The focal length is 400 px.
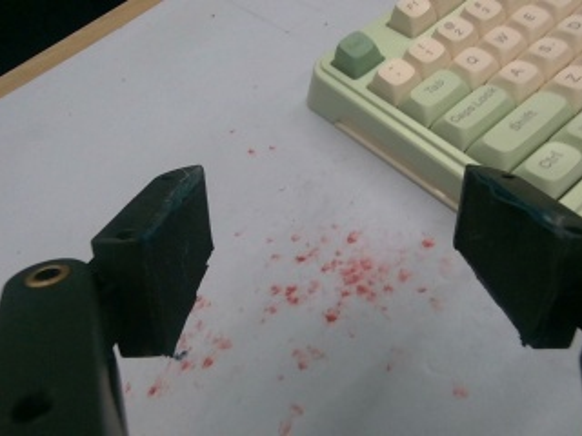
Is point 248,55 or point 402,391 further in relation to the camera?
point 248,55

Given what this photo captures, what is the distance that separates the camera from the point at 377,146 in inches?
7.50

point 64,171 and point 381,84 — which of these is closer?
point 381,84

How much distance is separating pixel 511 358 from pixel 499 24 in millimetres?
150

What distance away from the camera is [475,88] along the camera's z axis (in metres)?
0.167

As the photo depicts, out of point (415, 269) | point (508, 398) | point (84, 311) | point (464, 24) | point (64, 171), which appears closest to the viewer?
point (84, 311)

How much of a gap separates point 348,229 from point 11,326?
13.3 cm

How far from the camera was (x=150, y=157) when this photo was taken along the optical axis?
244mm

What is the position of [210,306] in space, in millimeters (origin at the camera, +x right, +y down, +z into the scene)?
(-35, 38, 174)

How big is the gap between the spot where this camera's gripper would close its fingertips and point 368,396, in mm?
75

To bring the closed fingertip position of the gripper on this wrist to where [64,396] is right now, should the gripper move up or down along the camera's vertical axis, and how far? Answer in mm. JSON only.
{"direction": "down", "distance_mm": 27}

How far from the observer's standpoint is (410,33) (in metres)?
0.193

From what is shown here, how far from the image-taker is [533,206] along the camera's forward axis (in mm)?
80

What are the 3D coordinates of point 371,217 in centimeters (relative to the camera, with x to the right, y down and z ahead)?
(3.7, 0.0, 17.7)

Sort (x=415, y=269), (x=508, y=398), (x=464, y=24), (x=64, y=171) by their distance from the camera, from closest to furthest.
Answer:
(x=508, y=398) → (x=415, y=269) → (x=464, y=24) → (x=64, y=171)

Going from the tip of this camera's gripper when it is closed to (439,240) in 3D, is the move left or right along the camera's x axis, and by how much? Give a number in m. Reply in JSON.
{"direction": "right", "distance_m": 0.051}

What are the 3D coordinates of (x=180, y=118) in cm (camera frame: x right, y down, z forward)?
(-7.0, -6.4, 25.7)

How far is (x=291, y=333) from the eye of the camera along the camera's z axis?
15.7 centimetres

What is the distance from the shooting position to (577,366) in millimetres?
122

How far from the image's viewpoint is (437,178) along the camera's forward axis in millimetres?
165

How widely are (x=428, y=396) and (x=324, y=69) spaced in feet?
0.504

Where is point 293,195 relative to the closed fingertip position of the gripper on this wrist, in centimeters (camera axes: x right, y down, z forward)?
(-0.9, -0.7, 8.9)

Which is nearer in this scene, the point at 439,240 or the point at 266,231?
the point at 439,240

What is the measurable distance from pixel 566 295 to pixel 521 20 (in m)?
0.155

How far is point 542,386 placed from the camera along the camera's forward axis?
0.123 metres

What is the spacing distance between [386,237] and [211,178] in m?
0.102

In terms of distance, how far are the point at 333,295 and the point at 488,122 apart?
93 mm
